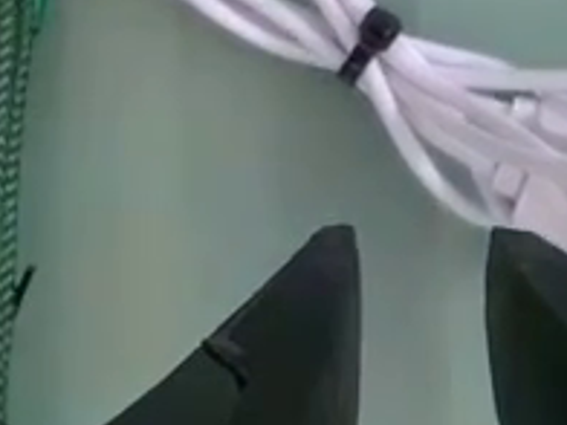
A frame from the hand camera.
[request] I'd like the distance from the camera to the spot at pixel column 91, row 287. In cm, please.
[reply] It's about 17.8 cm away.
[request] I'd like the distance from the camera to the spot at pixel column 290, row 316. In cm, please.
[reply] It's about 8.2 cm away.
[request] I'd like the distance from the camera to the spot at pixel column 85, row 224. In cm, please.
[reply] It's about 17.7 cm away.
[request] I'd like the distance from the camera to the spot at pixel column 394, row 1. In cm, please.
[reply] It's about 17.3 cm away.
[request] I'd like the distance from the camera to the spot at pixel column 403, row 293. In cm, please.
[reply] It's about 17.8 cm away.
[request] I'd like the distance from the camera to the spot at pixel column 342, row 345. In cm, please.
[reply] It's about 8.1 cm away.
